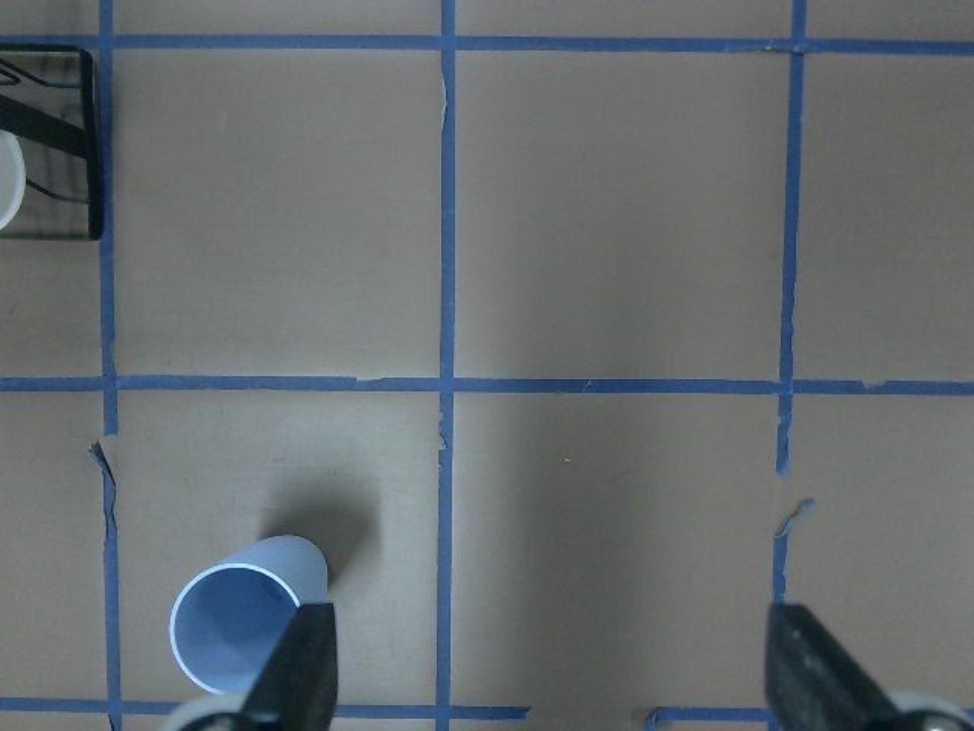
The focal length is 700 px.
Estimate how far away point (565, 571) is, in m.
0.510
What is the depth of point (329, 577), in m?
0.512
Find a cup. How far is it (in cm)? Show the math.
Pixel: (232, 616)
Opposite edges: (186, 674), (301, 538)
Apparent size = √((301 - 186)² + (674 - 538)²) = 178 px
Actual size ≈ 11.1 cm
Depth = focal length × actual size / apparent size = 700 × 11.1 / 178 = 43.7 cm
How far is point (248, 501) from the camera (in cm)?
50.9
